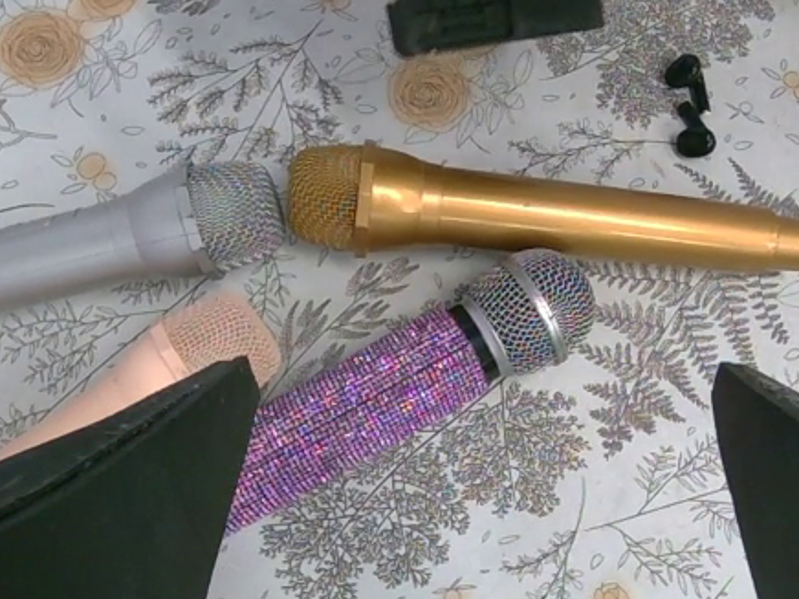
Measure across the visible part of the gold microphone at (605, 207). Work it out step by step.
Actual span ≈ 21.6 cm
Endpoints: (288, 195), (777, 215)
Apparent span = √((777 - 288)² + (215 - 195)²) = 489 px
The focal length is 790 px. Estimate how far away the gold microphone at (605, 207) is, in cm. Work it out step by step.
Distance from the camera = focal length × actual span / apparent span = 790 × 21.6 / 489 = 34.9 cm
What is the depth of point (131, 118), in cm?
36.2
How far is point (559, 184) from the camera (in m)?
0.347
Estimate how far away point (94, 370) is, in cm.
33.4
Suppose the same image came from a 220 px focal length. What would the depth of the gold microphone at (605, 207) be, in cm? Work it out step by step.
Distance from the camera = focal length × actual span / apparent span = 220 × 21.6 / 489 = 9.7 cm
